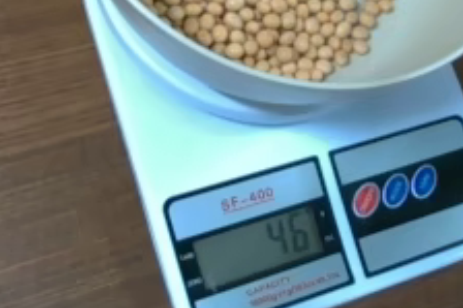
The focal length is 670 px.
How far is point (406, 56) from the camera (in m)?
0.256
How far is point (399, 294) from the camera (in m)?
0.297
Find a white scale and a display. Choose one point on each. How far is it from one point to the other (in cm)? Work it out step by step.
White scale: at (309, 209), depth ≈ 27.8 cm
Display: at (271, 240), depth ≈ 27.2 cm
Difference in the image plane ≈ 1.9 cm
Depth difference = 27.8 - 27.2 = 0.6 cm
Total distance = √(difference in the image plane² + depth difference²) = √(1.9² + 0.6²) = 2.0 cm
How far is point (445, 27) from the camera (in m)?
0.246
